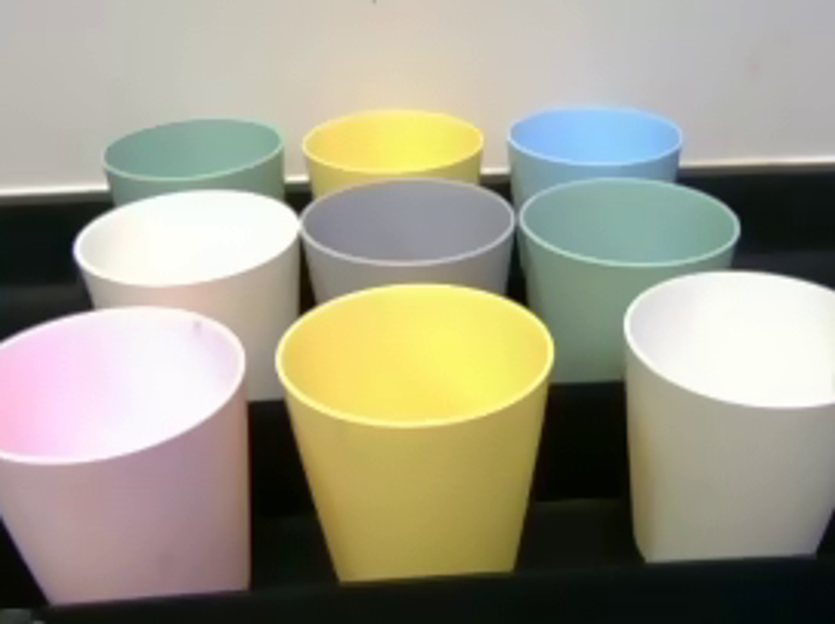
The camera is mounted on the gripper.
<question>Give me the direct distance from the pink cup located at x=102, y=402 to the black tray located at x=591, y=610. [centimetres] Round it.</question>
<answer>The distance separating the pink cup located at x=102, y=402 and the black tray located at x=591, y=610 is roughly 15 cm.</answer>
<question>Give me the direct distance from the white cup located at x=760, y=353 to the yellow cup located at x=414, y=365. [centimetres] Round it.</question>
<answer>The distance separating the white cup located at x=760, y=353 and the yellow cup located at x=414, y=365 is roughly 11 cm.</answer>
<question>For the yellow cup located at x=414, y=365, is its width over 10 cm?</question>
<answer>No.</answer>
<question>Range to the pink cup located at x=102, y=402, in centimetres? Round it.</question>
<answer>The depth of the pink cup located at x=102, y=402 is 29 cm.</answer>
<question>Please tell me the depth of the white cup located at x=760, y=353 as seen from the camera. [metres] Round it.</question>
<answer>In camera coordinates, the white cup located at x=760, y=353 has a depth of 0.31 m.</answer>
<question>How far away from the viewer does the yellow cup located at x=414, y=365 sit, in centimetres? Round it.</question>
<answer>From the lens, the yellow cup located at x=414, y=365 is about 30 cm away.</answer>
